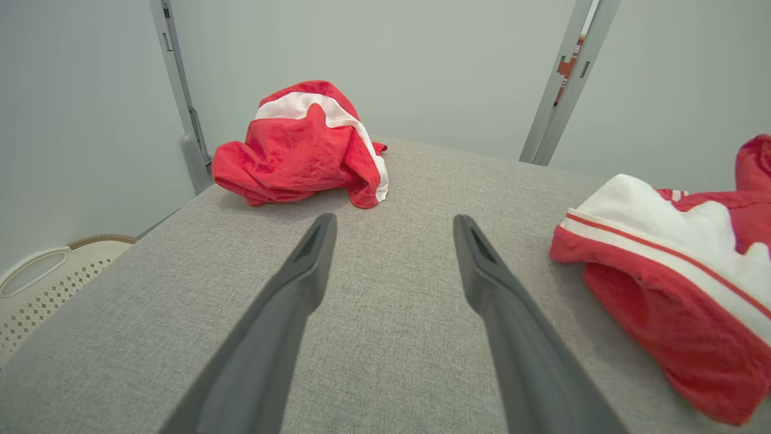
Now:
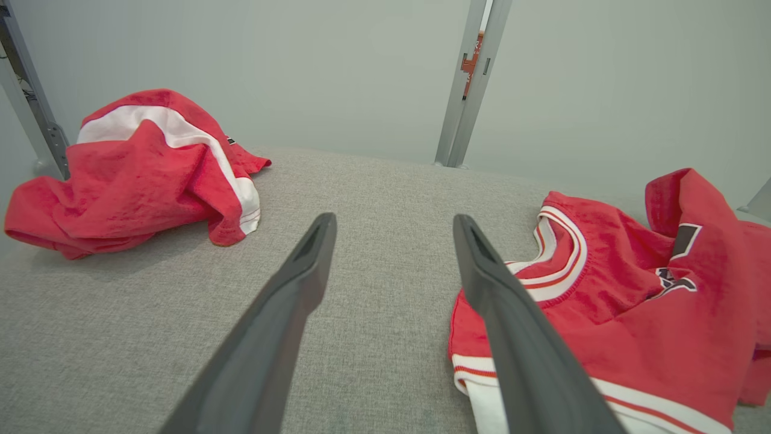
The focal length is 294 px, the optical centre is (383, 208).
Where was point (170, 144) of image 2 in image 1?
[327, 125]
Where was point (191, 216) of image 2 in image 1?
[344, 181]
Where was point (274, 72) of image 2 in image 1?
[375, 70]
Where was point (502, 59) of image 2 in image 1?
[602, 63]
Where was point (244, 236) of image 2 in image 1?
[378, 203]
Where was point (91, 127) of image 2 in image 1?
[268, 107]
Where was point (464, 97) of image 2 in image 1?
[555, 103]
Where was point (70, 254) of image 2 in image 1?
[254, 201]
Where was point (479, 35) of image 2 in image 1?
[580, 39]
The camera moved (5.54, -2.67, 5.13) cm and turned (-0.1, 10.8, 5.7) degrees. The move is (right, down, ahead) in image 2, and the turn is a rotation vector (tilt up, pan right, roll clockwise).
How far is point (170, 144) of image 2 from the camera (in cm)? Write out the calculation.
Same point in image 1: (327, 125)
Lens distortion: small
Without the rotation = (327, 125) rotated by (0.1, -10.8, -5.7) degrees = (258, 129)
Shift in x = 258 - 170 = 88 px
Pixels from centre = 258 - 383 = -125 px
Depth = (focal length * move right - pixels from centre * move ahead) / shift = (294 * 5.54 - (-125) * 5.13) / 88 = (1628.76 - (-641.25)) / 88 = 2270.01 / 88 = 25.8 cm
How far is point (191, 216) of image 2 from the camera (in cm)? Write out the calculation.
Same point in image 1: (344, 181)
Lens distortion: small
Without the rotation = (344, 181) rotated by (0.1, -10.8, -5.7) degrees = (283, 186)
Shift in x = 283 - 191 = 92 px
Pixels from centre = 283 - 383 = -100 px
Depth = (focal length * move right - pixels from centre * move ahead) / shift = (294 * 5.54 - (-100) * 5.13) / 92 = (1628.76 - (-513)) / 92 = 2141.76 / 92 = 23.3 cm
